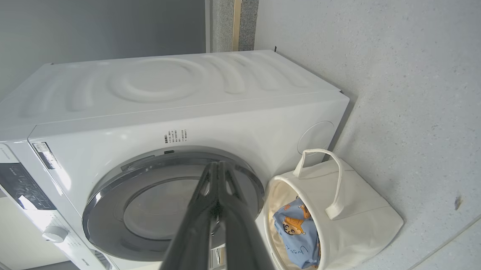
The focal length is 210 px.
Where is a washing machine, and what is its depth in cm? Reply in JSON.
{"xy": [95, 145], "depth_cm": 40.4}
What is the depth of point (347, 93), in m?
0.554
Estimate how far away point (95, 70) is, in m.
0.595
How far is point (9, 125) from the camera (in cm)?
39.1
